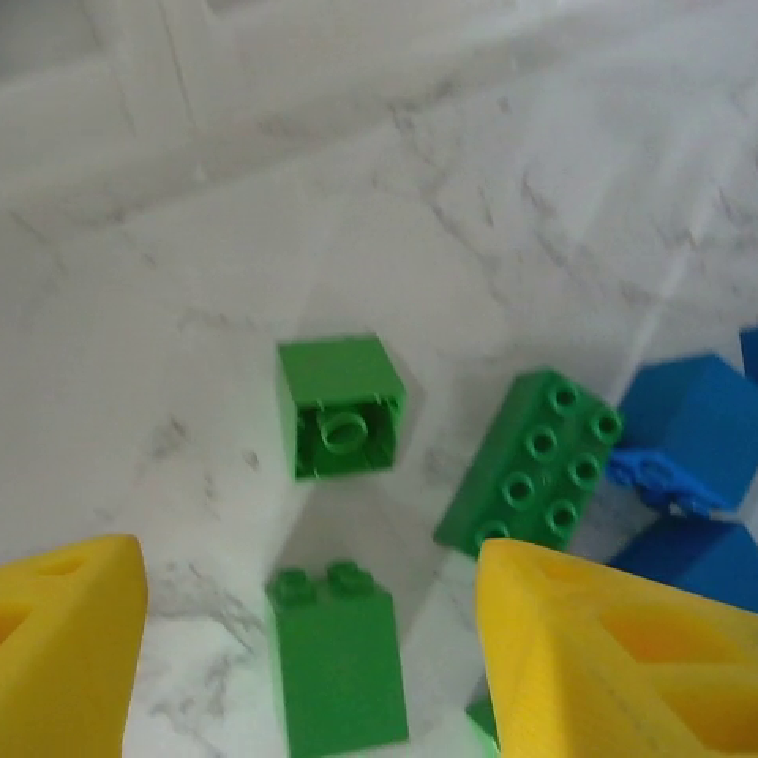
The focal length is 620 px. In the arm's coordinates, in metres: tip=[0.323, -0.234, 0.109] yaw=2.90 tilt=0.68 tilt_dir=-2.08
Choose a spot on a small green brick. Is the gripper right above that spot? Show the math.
Small green brick: pixel (338, 665)
Where the gripper would land: (248, 516)
Gap right in the image ≈ 0.020 m
Gap up in the image ≈ -0.036 m
Image right, in the arm's axes = (cos(yaw), sin(yaw)) = (cos(2.90), sin(2.90)) = (-0.971, 0.239)
Image up, in the arm's axes = (-sin(yaw), cos(yaw)) = (-0.239, -0.971)
Move = gap right · image right + gap up · image up = 0.020 · (-0.971, 0.239) + (-0.036) · (-0.239, -0.971) = (-0.011, 0.040) m
Goal = tip + move = (0.323, -0.234) + (-0.011, 0.040) = (0.312, -0.194) m
Distance to move = √((-0.011)² + 0.040²) = 0.041 m
Lined up (within 0.02 m)? 0.041 ≥ 0.02, so no
